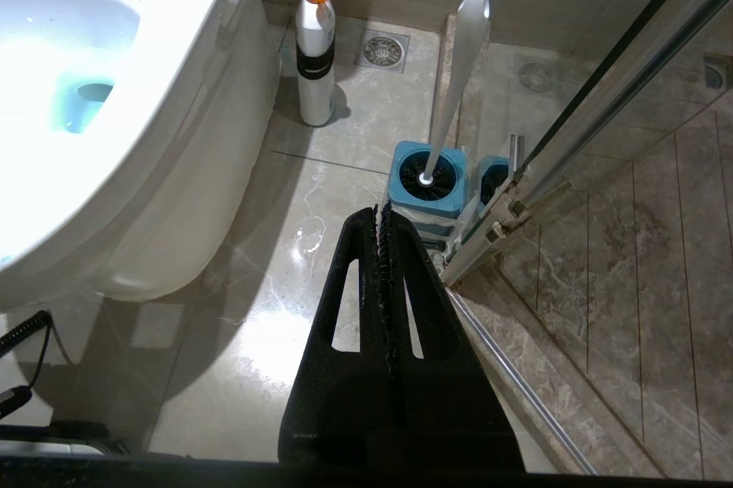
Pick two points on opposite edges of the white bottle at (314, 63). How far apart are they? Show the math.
Physical span ≈ 5.6 cm
Edge pixels: (296, 63), (332, 63)
Span in pixels = 332 - 296 = 36 px
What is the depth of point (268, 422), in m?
0.645
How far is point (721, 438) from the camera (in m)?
0.642
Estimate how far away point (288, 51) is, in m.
0.890
